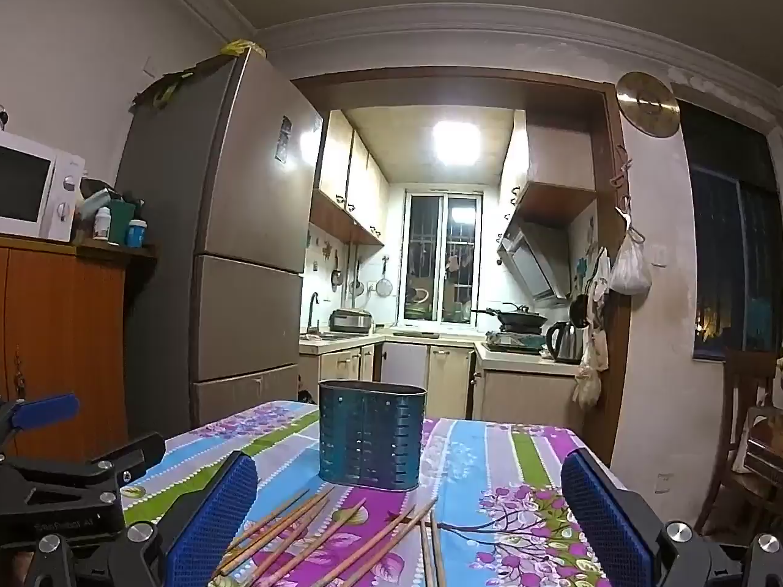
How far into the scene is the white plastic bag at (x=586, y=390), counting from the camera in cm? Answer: 144.9 cm
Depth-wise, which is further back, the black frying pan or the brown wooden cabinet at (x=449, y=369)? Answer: The brown wooden cabinet
